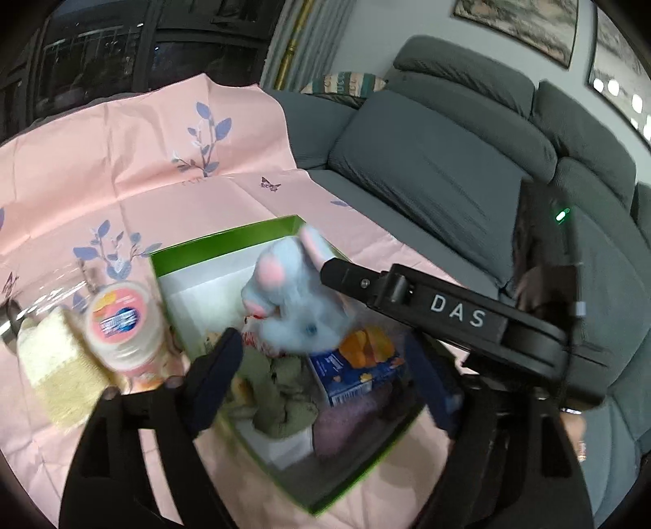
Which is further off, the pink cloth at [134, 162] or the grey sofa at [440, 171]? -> grey sofa
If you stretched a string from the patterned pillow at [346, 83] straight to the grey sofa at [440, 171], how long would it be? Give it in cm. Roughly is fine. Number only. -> 55
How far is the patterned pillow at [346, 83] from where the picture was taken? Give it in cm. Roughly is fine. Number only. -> 78
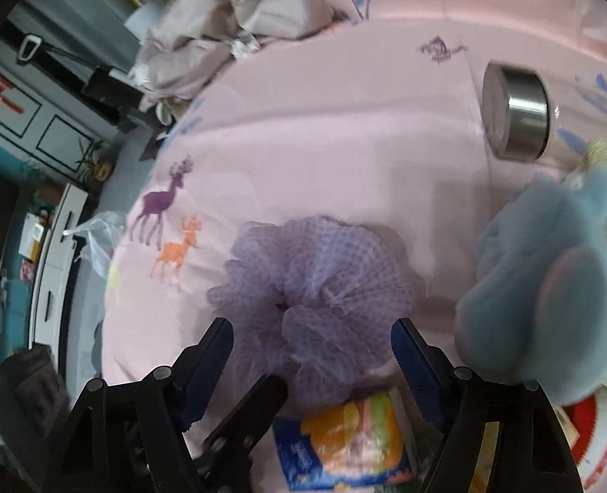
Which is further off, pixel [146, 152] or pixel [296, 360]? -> pixel [146, 152]
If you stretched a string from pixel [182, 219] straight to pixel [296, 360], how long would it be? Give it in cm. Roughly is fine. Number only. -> 18
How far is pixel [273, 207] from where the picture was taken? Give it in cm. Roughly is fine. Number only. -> 19
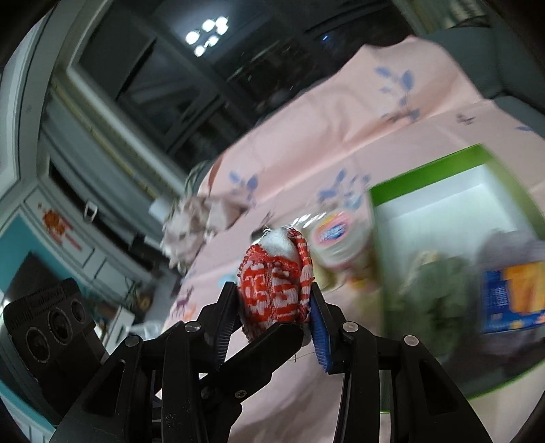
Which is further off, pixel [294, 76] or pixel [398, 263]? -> pixel [294, 76]
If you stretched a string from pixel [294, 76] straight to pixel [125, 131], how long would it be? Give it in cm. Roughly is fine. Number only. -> 119
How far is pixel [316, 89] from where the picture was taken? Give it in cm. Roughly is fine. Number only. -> 51
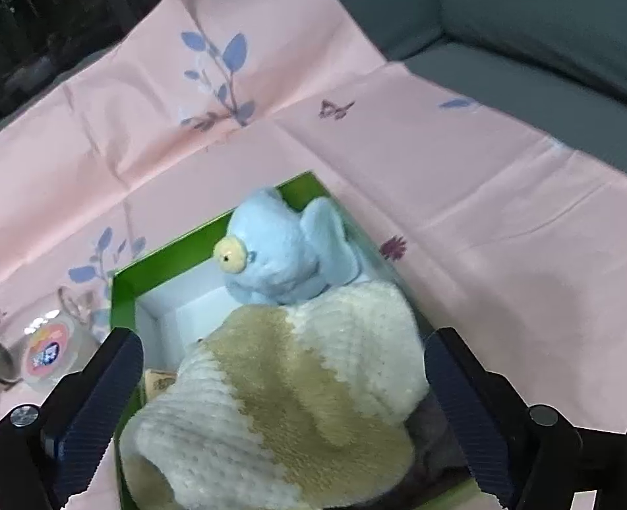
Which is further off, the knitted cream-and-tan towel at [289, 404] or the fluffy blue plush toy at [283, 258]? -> fluffy blue plush toy
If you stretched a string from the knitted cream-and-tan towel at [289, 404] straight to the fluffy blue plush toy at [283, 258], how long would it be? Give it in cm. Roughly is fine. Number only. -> 11
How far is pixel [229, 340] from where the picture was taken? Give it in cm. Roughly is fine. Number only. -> 20
